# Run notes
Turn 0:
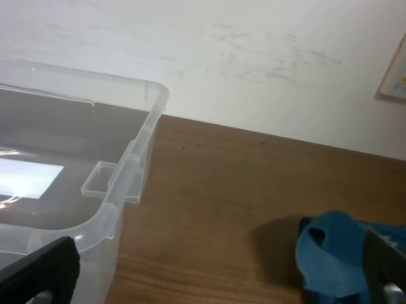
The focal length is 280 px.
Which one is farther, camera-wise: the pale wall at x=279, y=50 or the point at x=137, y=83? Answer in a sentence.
The pale wall at x=279, y=50 is farther.

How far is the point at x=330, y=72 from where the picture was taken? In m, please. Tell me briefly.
0.573 m from the camera.

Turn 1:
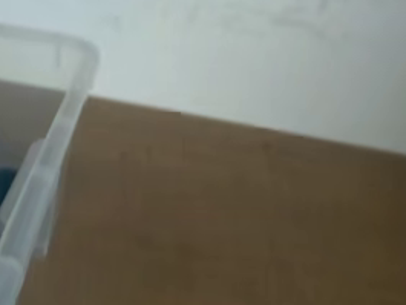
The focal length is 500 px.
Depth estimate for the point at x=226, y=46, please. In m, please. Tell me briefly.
Close to 0.610 m.

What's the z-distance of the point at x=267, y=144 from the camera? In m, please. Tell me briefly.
Roughly 0.607 m from the viewpoint.

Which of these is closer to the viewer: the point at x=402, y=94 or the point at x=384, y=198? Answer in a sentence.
The point at x=384, y=198 is closer to the camera.

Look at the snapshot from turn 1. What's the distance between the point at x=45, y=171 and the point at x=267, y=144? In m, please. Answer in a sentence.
The distance is about 0.430 m.

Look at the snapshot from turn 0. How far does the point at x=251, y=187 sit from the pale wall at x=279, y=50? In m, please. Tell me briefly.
Just about 0.303 m.

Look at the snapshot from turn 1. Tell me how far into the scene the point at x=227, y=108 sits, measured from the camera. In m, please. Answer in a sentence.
The depth is 0.643 m.

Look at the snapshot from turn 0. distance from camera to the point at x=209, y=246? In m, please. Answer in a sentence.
The depth is 0.319 m.

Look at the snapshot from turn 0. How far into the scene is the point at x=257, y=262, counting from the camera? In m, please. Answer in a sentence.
The depth is 0.309 m.

